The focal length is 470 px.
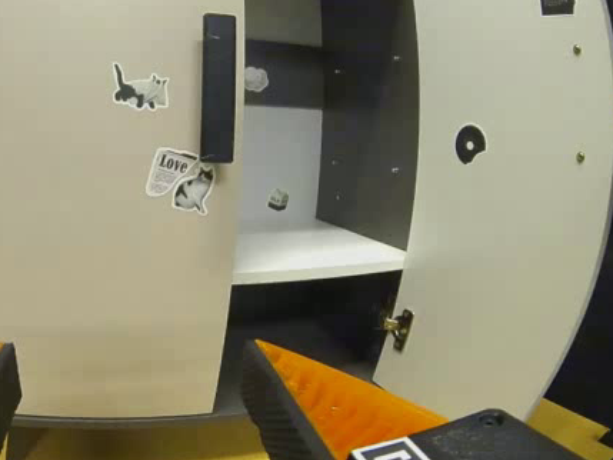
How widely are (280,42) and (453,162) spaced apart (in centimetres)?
38.7

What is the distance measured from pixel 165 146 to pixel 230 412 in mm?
383

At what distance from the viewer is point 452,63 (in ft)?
1.517

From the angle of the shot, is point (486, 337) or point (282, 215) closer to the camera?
point (486, 337)

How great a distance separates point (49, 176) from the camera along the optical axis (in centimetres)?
34.8

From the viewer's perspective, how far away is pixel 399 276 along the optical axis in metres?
0.599

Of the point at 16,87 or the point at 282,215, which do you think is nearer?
the point at 16,87

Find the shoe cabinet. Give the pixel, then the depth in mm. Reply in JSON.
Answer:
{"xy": [129, 100], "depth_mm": 361}

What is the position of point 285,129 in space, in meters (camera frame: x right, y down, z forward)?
(-0.032, -0.186, 0.740)

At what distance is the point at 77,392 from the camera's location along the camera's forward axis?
433 mm

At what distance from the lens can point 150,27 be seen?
0.351 metres

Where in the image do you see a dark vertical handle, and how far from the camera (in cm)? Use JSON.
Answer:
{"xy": [217, 86], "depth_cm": 36.6}

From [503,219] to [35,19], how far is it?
0.492 m

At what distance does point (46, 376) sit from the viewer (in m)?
0.411

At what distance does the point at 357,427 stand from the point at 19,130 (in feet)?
1.211

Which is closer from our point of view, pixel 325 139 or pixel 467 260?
pixel 467 260

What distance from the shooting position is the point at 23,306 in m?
0.374

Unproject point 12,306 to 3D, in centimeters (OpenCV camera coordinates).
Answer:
(-27.1, 9.6, 36.9)

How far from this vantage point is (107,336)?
0.423 metres
